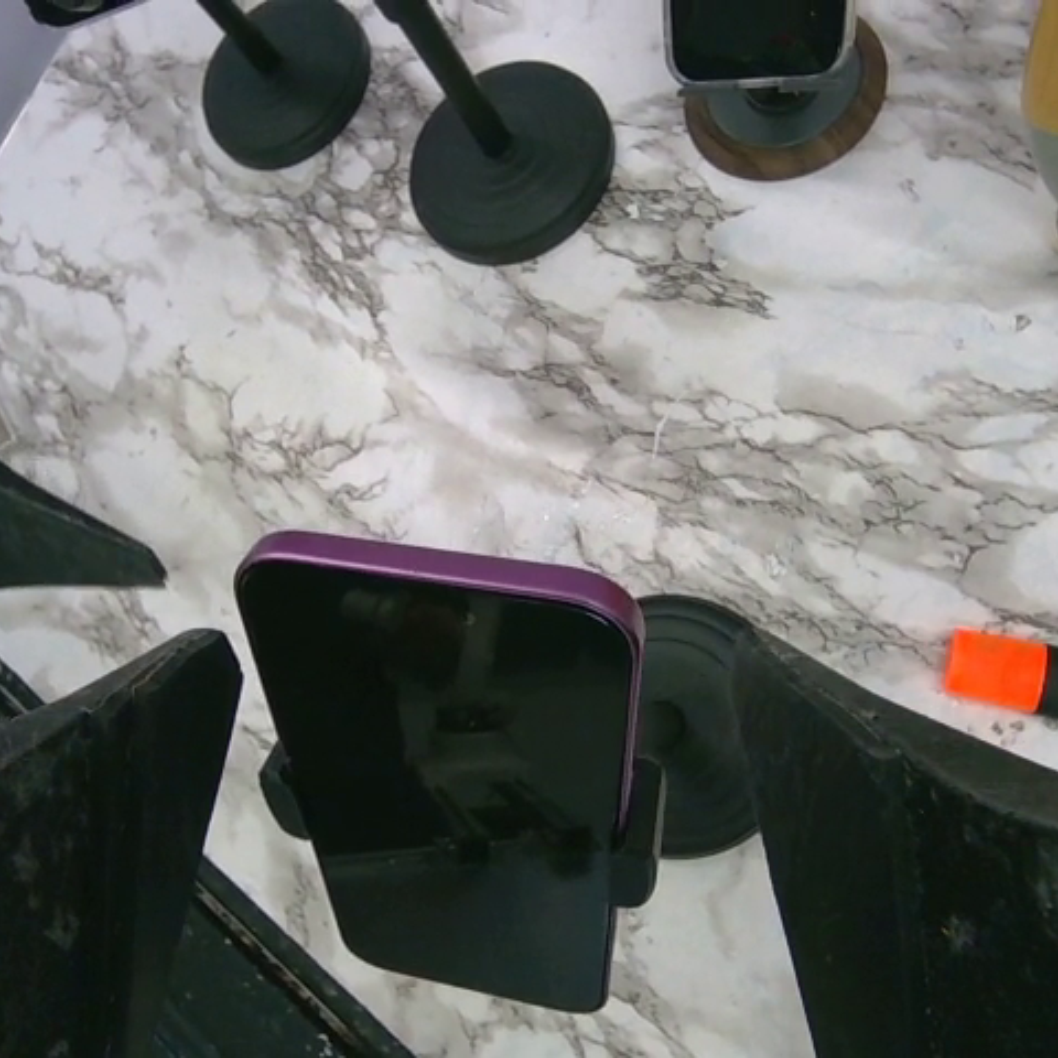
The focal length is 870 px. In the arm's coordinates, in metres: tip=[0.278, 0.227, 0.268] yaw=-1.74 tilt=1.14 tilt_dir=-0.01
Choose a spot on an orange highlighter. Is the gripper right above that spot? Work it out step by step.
Orange highlighter: at (1001, 671)
Where the gripper would land: (477, 648)
Error right in the picture ≈ 0.121 m
Error up in the picture ≈ 0.010 m, ignoring height (the point only appears below the landing spot because of the viewpoint)
Picture right, in the arm's axes = (cos(yaw), sin(yaw)) = (cos(-1.74), sin(-1.74)) = (-0.168, -0.986)
Picture up, in the arm's axes = (-sin(yaw), cos(yaw)) = (0.986, -0.168)
Move = error right × picture right + error up × picture up = 0.121 × (-0.168, -0.986) + 0.010 × (0.986, -0.168) = (-0.010, -0.121) m
Goal = tip + move = (0.278, 0.227) + (-0.010, -0.121) = (0.268, 0.106) m
Distance to move = √((-0.010)² + (-0.121)²) = 0.121 m
Lined up (within 0.02 m)? 0.121 ≥ 0.02, so no
